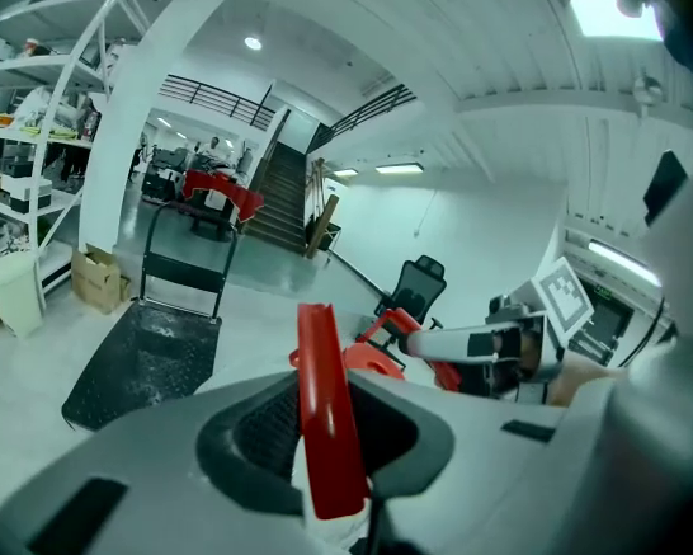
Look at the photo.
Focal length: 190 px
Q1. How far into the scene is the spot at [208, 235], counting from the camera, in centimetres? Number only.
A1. 211.2

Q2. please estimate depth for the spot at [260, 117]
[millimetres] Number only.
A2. 5173

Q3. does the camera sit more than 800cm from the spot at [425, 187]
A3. no

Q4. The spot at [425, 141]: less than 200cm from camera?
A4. no

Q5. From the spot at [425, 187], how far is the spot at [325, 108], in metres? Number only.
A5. 6.302

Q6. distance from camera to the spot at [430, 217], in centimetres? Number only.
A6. 310.0

